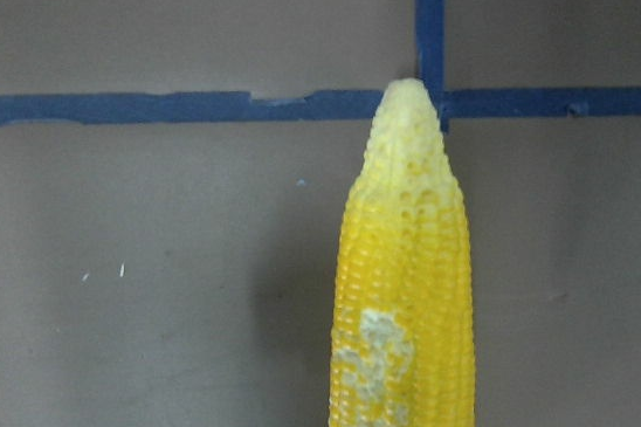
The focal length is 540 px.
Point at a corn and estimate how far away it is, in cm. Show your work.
Position in the image: (402, 349)
Endpoints: (335, 313), (472, 316)
Size in the image = √((472 - 335)² + (316 - 313)²) = 137 px
Physical size ≈ 4.2 cm
Depth = focal length × physical size / size in the image = 540 × 4.2 / 137 = 16.6 cm
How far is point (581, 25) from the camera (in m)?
0.161
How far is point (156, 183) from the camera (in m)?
0.166
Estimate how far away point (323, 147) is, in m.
0.166
